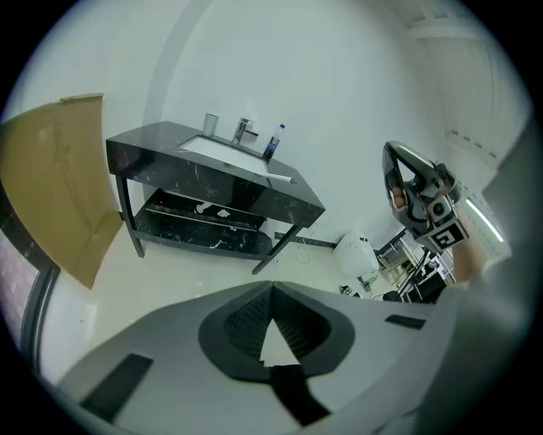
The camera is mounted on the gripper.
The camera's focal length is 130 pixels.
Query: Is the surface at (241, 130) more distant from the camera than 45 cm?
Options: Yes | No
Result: Yes
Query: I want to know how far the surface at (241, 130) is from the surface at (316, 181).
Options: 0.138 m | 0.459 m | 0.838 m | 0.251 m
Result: 0.838 m
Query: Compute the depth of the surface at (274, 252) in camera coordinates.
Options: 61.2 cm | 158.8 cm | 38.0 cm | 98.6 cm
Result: 98.6 cm
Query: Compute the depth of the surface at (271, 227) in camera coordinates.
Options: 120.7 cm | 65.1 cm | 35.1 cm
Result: 120.7 cm
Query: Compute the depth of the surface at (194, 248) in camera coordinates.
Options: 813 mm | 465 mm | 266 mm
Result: 813 mm
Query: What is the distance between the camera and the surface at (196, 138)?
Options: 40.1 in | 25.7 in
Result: 25.7 in
